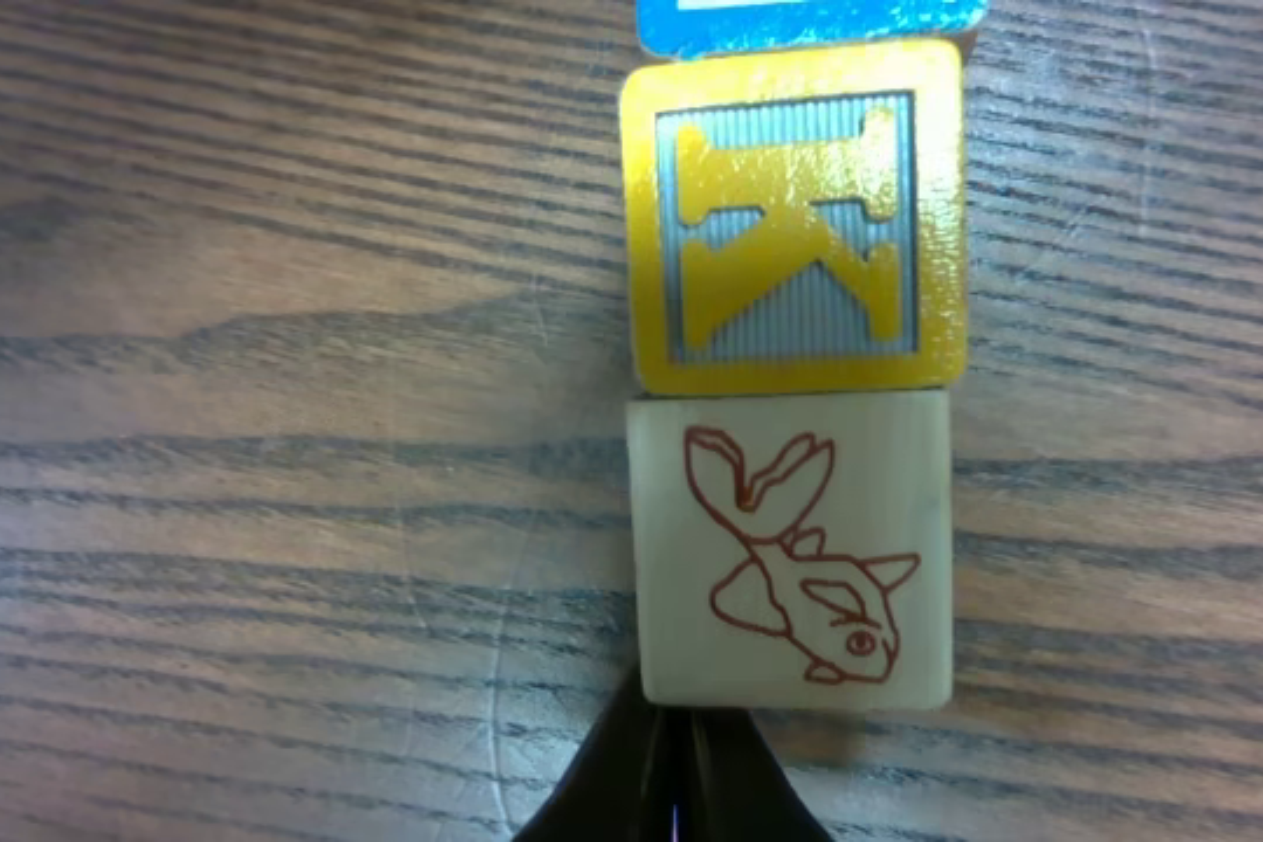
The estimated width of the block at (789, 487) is 29 millimeters.
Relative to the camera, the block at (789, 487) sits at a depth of 70 millimeters.
